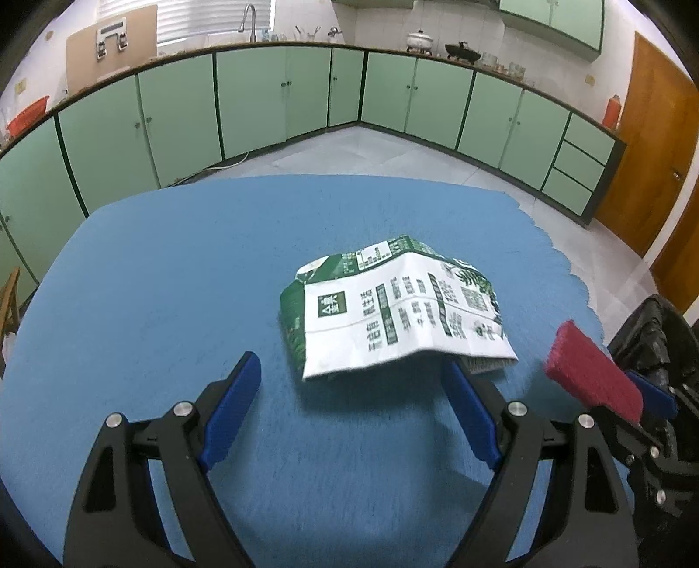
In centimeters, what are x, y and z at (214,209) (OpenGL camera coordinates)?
(-12.7, 7.1, -21.7)

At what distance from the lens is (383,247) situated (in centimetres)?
13.7

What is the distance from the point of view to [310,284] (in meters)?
0.134

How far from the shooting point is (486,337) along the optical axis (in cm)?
11.7

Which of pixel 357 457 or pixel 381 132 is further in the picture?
pixel 381 132

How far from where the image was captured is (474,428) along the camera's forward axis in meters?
0.073

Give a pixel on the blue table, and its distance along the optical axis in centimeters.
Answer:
[153, 284], 15.5 centimeters

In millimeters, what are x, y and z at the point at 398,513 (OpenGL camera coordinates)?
(20, -99, -84)

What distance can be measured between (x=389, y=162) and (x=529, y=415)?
1748 millimetres

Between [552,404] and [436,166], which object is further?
[436,166]

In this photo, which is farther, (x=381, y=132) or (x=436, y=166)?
(x=381, y=132)

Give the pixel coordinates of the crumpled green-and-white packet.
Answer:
[393,310]

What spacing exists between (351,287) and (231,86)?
1.628 m

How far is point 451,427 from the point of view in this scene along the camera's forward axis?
4.40 inches

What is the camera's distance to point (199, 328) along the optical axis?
137 millimetres

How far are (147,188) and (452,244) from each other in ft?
5.016

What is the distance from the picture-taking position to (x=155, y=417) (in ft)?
0.323

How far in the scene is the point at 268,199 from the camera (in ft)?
0.753

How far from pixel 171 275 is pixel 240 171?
1498 mm
